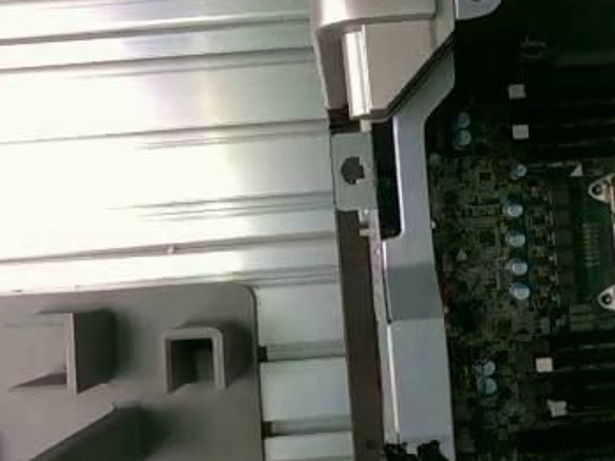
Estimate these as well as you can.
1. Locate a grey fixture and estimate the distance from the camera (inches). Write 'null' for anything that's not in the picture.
<57, 386>, 13.4 inches
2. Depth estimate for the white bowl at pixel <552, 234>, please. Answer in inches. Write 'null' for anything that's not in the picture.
null
